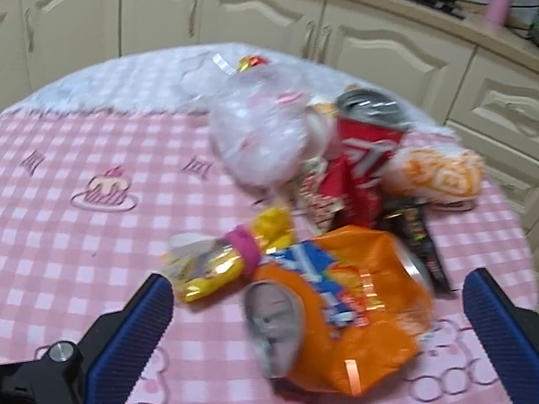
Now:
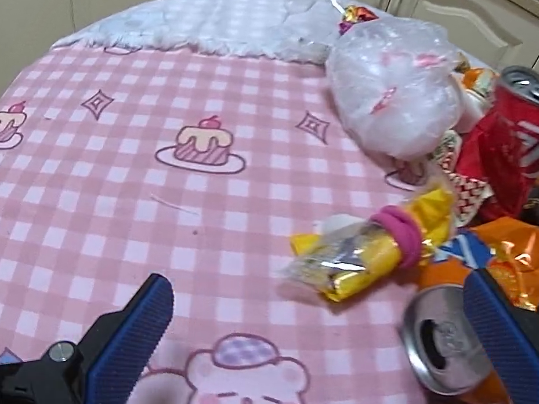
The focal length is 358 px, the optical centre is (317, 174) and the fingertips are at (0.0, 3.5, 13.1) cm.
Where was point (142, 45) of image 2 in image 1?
[69, 111]
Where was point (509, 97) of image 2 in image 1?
[341, 119]
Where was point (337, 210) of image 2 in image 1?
[206, 234]
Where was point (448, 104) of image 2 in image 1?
[298, 134]
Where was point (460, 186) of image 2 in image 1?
[313, 205]
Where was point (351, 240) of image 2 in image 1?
[207, 255]
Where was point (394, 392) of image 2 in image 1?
[240, 377]
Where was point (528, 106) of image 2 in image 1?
[359, 124]
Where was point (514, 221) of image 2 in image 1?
[358, 229]
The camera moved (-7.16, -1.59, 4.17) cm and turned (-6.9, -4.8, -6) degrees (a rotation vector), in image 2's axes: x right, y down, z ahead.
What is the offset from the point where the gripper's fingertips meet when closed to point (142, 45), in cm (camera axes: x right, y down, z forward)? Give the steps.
In image 1: (69, 111)
Lens distortion: too large to triangulate
Depth ~ 27.9 cm
Right of the camera ~ -15.8 cm
Down from the camera ~ -11.7 cm
Offset = (right, down, depth) - fingertips = (-15.8, -11.7, 27.9) - (0.0, 3.5, 13.1) = (-15.8, -15.2, 14.8) cm
If I closed now, would that point be between the fingertips? no
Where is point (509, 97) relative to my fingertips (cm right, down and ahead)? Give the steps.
In image 1: (341, 119)
Lens distortion: too large to triangulate
Depth ~ 18.0 cm
Right of the camera ~ 10.9 cm
Down from the camera ~ -4.4 cm
Offset = (right, down, depth) - fingertips = (10.9, -4.4, 18.0) - (0.0, 3.5, 13.1) = (10.9, -7.9, 4.9) cm
If I closed now, would that point be between the fingertips? no
